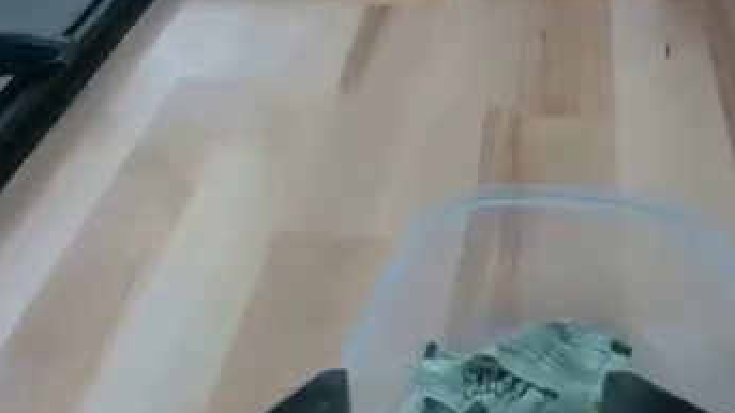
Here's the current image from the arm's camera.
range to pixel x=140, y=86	0.38m
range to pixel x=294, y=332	0.24m
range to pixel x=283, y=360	0.23m
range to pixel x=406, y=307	0.24m
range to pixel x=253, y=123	0.34m
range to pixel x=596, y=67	0.32m
